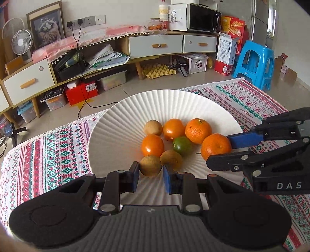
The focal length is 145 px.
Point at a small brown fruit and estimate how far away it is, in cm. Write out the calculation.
Position in the image: (150, 166)
Endpoints: (149, 155), (151, 176)
Size in the image = sqrt((151 - 149)^2 + (176 - 155)^2) = 21 px
Actual size ≈ 2.2 cm
Depth = focal length * actual size / size in the image = 145 * 2.2 / 21 = 15.2 cm
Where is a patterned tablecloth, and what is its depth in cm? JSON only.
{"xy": [48, 151], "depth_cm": 21.3}
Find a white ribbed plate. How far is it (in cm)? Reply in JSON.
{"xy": [116, 135], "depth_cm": 20.1}
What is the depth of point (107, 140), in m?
0.19
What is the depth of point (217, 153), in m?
0.14
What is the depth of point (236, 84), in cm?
38.2
